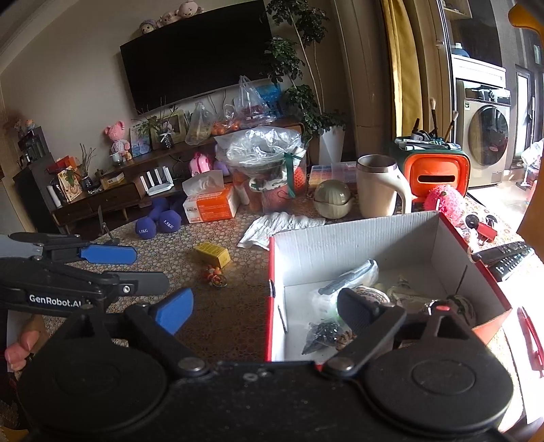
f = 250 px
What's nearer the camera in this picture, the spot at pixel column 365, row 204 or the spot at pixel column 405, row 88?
The spot at pixel column 365, row 204

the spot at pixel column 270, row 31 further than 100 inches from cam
No

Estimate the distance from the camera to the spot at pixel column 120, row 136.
73.6 inches

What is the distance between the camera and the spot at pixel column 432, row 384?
1.7 inches

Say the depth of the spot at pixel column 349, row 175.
24.9 inches

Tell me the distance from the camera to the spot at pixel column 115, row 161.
73.3 inches

